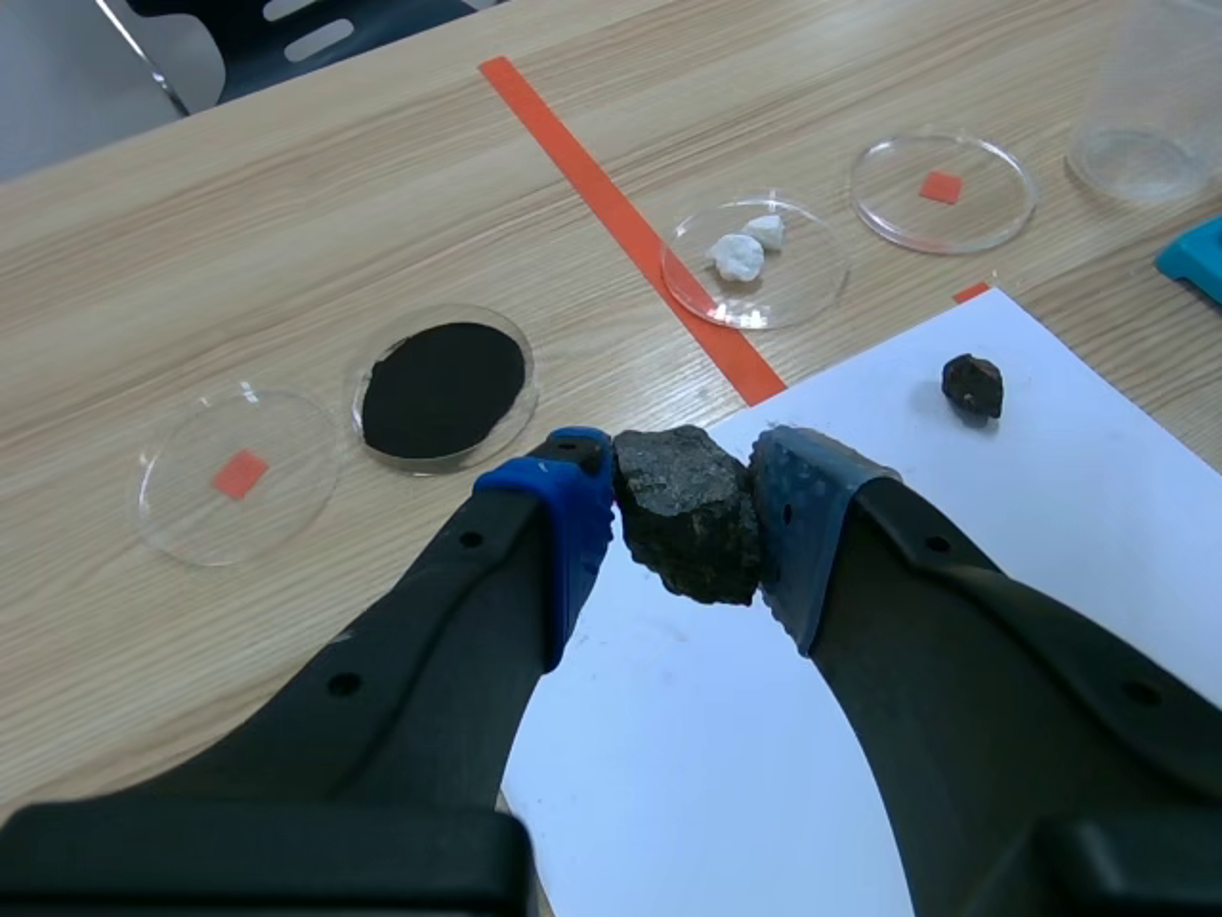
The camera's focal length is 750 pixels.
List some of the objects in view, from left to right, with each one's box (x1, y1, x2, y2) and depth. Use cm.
1. clear petri dish: [137, 382, 340, 565]; 33.5 cm
2. orange tape strip: [212, 449, 269, 501]; 33.4 cm
3. clear petri dish: [346, 304, 538, 476]; 34.5 cm
4. black powder: [361, 323, 525, 460]; 34.6 cm
5. orange tape strip: [479, 57, 787, 405]; 34.7 cm
6. white paper sheet: [504, 290, 1222, 917]; 25.4 cm
7. clear petri dish: [663, 189, 848, 331]; 36.6 cm
8. white chunk: [708, 233, 764, 283]; 36.0 cm
9. white chunk: [743, 214, 785, 252]; 37.1 cm
10. clear petri dish: [850, 128, 1037, 254]; 39.4 cm
11. small black rock: [941, 353, 1004, 418]; 30.9 cm
12. clear plastic cup: [1069, 0, 1222, 203]; 35.2 cm

